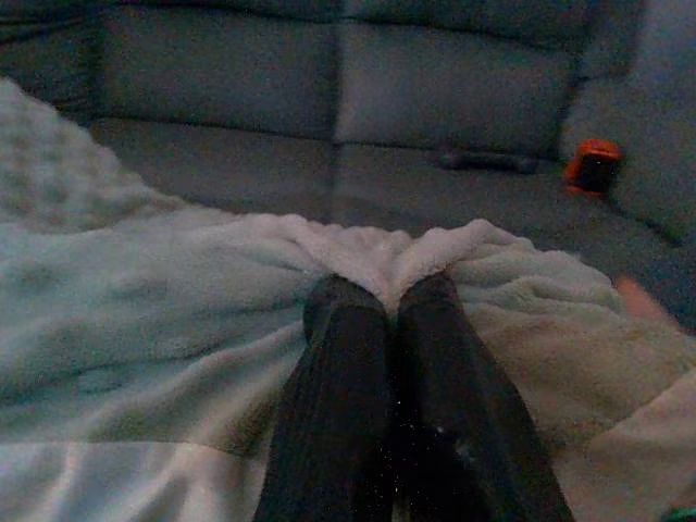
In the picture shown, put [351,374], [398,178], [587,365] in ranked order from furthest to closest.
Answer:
[398,178]
[587,365]
[351,374]

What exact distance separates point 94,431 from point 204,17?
103.1cm

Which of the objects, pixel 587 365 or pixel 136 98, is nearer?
pixel 587 365

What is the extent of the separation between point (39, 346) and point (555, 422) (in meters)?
0.10

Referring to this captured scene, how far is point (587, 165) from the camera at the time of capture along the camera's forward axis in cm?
92.0

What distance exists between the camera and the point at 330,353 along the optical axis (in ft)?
0.22

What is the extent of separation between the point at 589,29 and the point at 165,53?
2.977 ft

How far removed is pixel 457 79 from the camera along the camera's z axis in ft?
3.14

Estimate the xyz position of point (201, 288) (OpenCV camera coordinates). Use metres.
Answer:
(-0.033, 0.007, 0.100)

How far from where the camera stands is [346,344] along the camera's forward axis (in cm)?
6.8

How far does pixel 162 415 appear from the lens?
8.2cm

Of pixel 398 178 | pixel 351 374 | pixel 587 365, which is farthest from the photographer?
pixel 398 178

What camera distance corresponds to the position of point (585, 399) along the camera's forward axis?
8.4cm

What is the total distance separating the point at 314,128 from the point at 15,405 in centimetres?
97.1

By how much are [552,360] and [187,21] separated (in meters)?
1.06

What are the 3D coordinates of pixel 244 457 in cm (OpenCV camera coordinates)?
(-2.0, 3.9, 8.4)

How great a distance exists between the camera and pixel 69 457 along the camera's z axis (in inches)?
3.18

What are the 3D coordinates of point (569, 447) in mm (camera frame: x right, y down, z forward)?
(41, 35, 80)

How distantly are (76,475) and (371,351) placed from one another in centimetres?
5.9

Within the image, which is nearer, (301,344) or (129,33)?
(301,344)

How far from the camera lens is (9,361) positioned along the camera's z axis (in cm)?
8.7

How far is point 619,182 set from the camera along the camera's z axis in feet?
3.00
